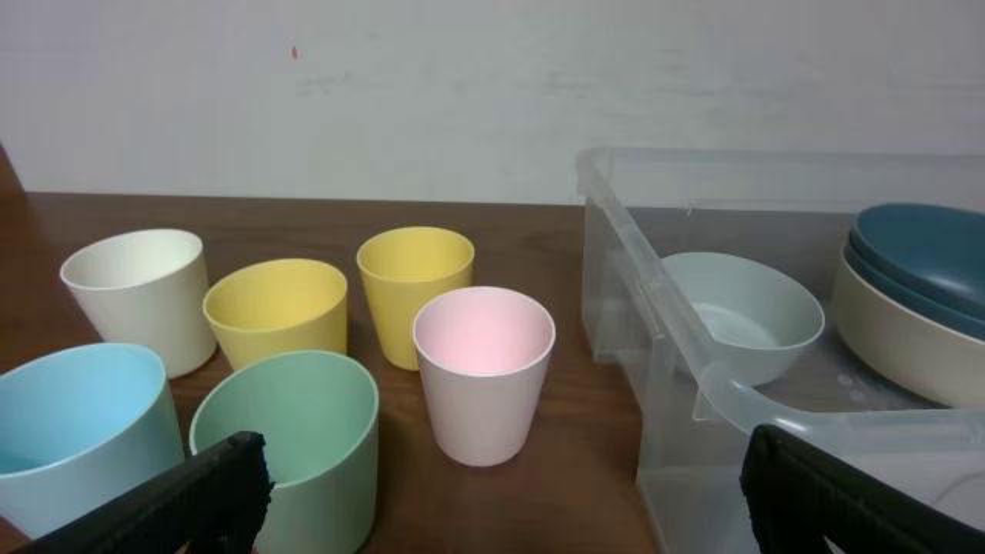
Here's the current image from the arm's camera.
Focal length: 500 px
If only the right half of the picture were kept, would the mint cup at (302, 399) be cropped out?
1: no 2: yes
2
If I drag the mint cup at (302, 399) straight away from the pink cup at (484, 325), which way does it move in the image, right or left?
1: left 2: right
1
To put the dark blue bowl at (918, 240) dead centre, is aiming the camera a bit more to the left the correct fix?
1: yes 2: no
2
